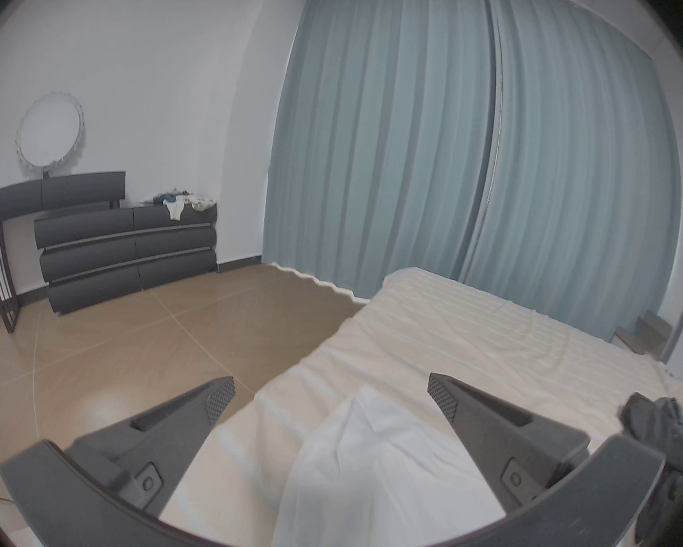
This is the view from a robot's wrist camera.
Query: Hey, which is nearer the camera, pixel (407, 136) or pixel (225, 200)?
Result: Pixel (407, 136)
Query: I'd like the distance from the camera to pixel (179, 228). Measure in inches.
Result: 44.5 in
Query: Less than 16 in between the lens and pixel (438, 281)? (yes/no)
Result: No
